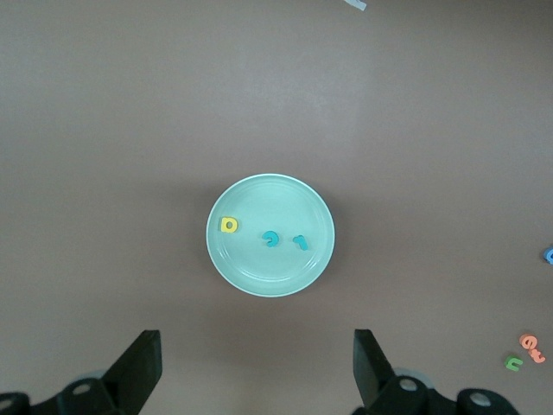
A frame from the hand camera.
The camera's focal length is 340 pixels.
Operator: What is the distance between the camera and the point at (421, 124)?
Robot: Around 50.2 centimetres.
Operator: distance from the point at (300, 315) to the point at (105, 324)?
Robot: Around 33.9 centimetres.
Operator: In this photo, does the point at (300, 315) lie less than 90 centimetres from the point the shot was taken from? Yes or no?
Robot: Yes.
